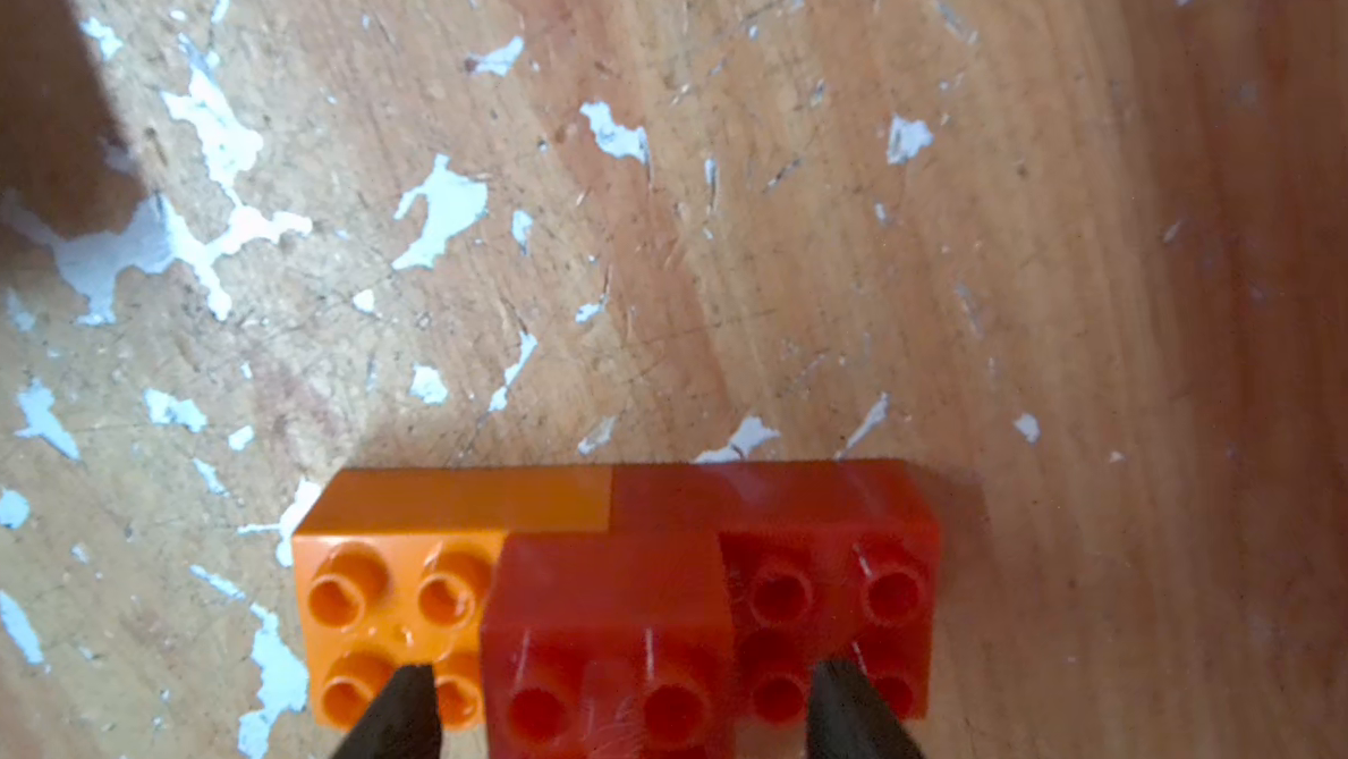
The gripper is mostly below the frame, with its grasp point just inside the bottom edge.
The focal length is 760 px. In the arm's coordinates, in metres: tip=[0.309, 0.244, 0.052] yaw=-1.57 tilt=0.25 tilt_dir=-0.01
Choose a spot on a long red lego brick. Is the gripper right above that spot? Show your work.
Long red lego brick: pixel (609, 740)
Where the gripper would land: (633, 708)
Offset right in the picture ≈ -0.003 m
Offset up in the picture ≈ -0.004 m
Picture right, in the arm's axes = (cos(yaw), sin(yaw)) = (cos(-1.57), sin(-1.57)) = (0.001, -1.000)
Picture up, in the arm's axes = (-sin(yaw), cos(yaw)) = (1.000, 0.001)
Move = offset right * picture right + offset up * picture up = -0.003 * (0.001, -1.000) + (-0.004) * (1.000, 0.001) = (-0.004, 0.003) m
Goal = tip + move = (0.309, 0.244) + (-0.004, 0.003) = (0.305, 0.247) m
Length of the move = sqrt((-0.004)^2 + 0.003^2) = 0.005 m
Lined up (within 0.02 m)? 0.005 < 0.02, so yes
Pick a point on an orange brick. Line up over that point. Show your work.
Orange brick: pixel (386, 608)
Where the gripper would land: (633, 708)
Offset right in the picture ≈ -0.037 m
Offset up in the picture ≈ -0.001 m
Picture right, in the arm's axes = (cos(yaw), sin(yaw)) = (cos(-1.57), sin(-1.57)) = (0.001, -1.000)
Picture up, in the arm's axes = (-sin(yaw), cos(yaw)) = (1.000, 0.001)
Move = offset right * picture right + offset up * picture up = -0.037 * (0.001, -1.000) + (-0.001) * (1.000, 0.001) = (-0.001, 0.037) m
Goal = tip + move = (0.309, 0.244) + (-0.001, 0.037) = (0.308, 0.281) m
Length of the move = sqrt((-0.001)^2 + 0.037^2) = 0.037 m
Lined up already (within 0.02 m)? 0.037 >= 0.02, so no
